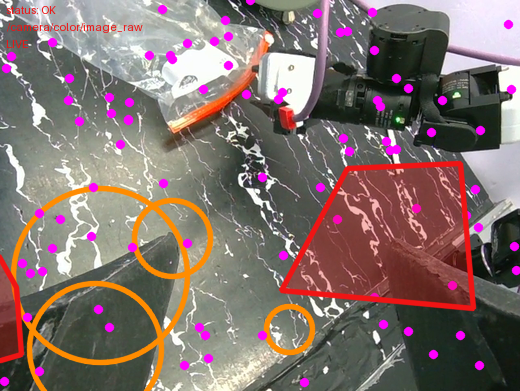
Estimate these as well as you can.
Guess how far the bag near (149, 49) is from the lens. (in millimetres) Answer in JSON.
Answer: {"value_mm": 454}
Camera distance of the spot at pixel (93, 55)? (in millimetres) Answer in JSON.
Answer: {"value_mm": 436}
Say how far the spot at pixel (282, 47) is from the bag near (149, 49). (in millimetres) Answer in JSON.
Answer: {"value_mm": 248}
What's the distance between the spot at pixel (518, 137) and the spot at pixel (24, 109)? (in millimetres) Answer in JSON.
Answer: {"value_mm": 493}
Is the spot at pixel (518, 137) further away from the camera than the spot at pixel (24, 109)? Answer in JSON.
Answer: {"value": false}
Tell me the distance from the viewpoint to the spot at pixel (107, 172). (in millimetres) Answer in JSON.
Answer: {"value_mm": 381}
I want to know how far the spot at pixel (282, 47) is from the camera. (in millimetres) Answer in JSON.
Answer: {"value_mm": 610}
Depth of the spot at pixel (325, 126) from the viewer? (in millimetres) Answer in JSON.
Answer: {"value_mm": 570}
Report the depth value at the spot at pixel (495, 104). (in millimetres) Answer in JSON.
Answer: {"value_mm": 304}
